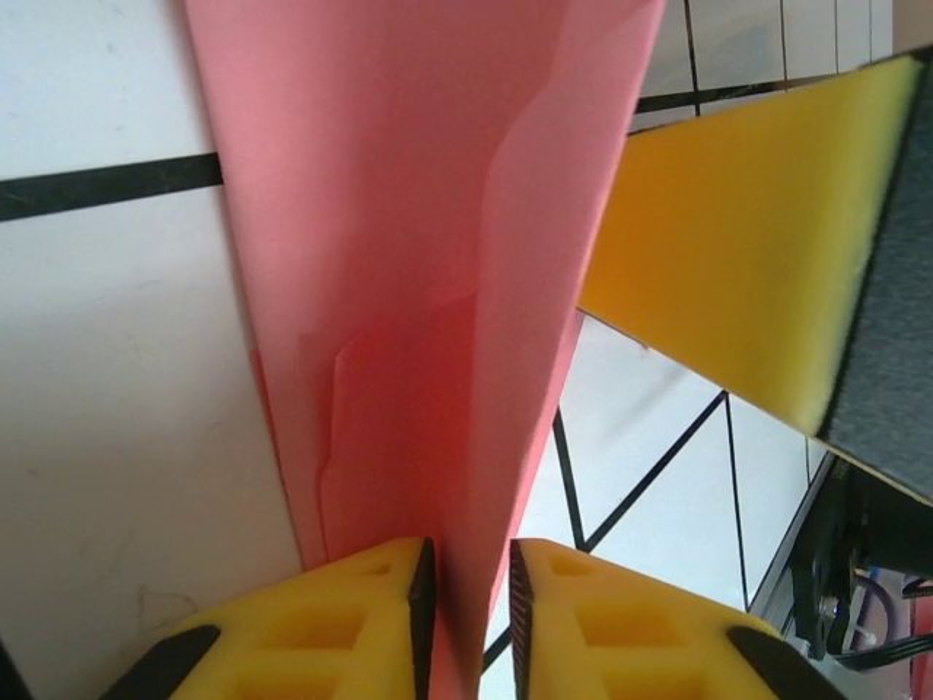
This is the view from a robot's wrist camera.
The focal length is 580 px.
### how far sideways is the pink paper located at (419, 149) from the tool tip
(Unit: millimetres) Just the number. Count left as positive.
+8

### How far does the hand have to reach forward to get level with the pink paper located at (419, 149) in millimetres? Just the number.
23

### Along the gripper frame's vertical axis, how far is the pink paper located at (419, 149) from where the gripper points in millimetres? Just the number. Positive means down.
-61

